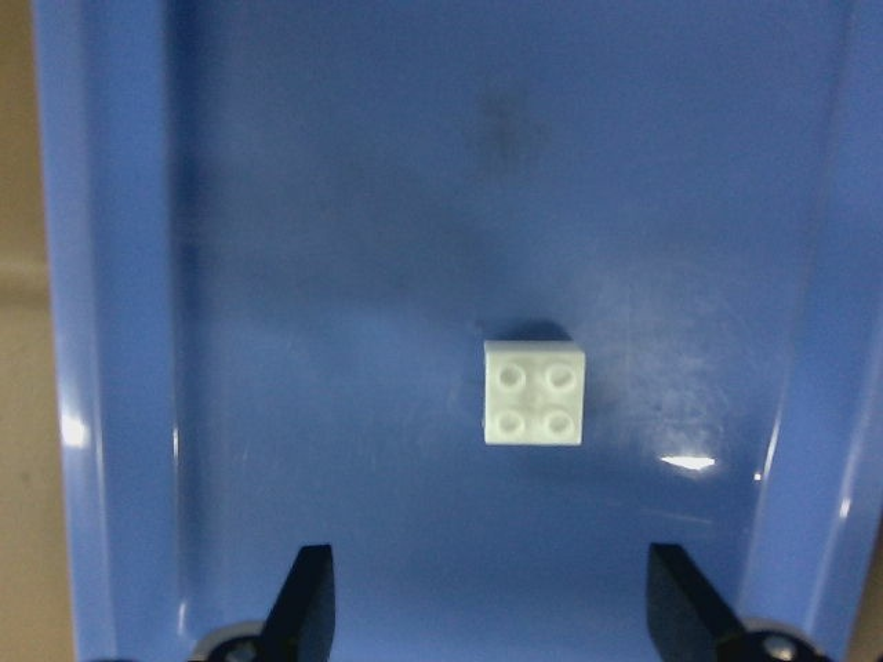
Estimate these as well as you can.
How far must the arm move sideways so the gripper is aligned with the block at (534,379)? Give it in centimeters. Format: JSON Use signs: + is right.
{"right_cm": 2.0}

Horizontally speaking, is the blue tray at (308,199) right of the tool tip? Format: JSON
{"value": false}

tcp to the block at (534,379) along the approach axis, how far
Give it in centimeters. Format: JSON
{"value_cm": 7.7}

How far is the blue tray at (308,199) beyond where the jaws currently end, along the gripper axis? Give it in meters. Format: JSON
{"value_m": 0.087}

